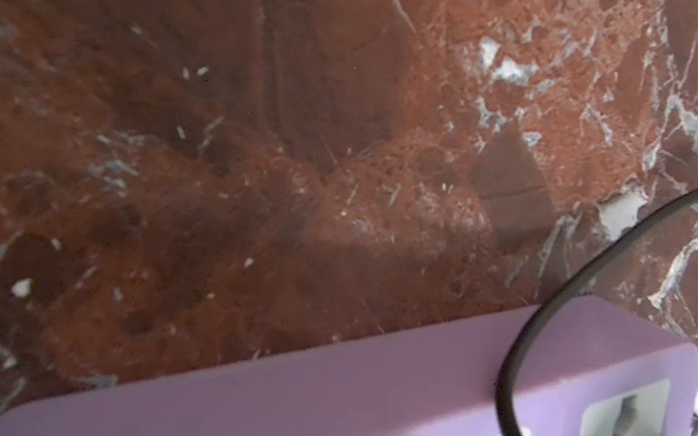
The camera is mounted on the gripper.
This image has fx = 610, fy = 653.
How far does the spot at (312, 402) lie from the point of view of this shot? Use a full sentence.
The spot at (312, 402) appears at a camera distance of 11.0 cm.
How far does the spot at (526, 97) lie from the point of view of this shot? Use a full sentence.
The spot at (526, 97) appears at a camera distance of 14.5 cm.
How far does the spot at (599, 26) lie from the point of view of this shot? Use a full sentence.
The spot at (599, 26) appears at a camera distance of 15.2 cm.
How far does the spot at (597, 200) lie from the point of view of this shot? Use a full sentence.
The spot at (597, 200) appears at a camera distance of 16.8 cm.
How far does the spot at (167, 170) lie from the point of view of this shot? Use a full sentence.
The spot at (167, 170) appears at a camera distance of 10.5 cm.
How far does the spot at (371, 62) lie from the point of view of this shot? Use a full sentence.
The spot at (371, 62) appears at a camera distance of 12.0 cm.
